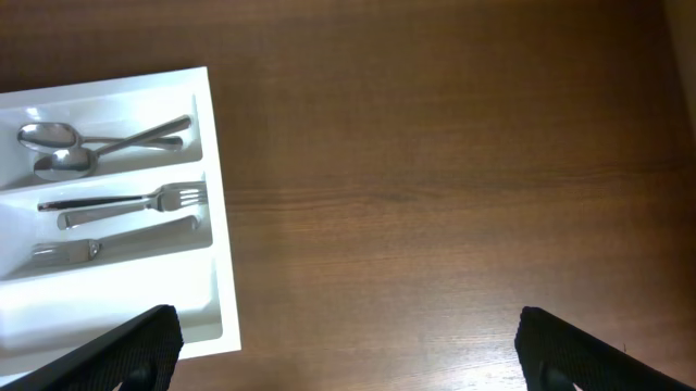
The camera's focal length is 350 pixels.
> Are the camera and pixel (230, 277) separated by more than 900 mm? Write 1 for yes and 0 for no.
0
> Work out how far pixel (369, 96) is from the camera's viewpoint. Measure in mm.
487
> Estimate the distance that separates pixel (101, 272) and pixel (110, 165). Measure in mm.
142
> If you measured straight from pixel (422, 352) to pixel (673, 226) with a ruler, what would you get (mm)?
392
> Could you work out the distance between pixel (230, 277) and pixel (270, 232) (mm)?
80
> What distance is pixel (101, 272) from the camera at (mm)?
395
> Pixel (422, 352): more than 200 mm from the lens or not? Write 1 for yes and 0 for no.
1
> What's the camera depth reading for pixel (110, 165) (mm)?
455
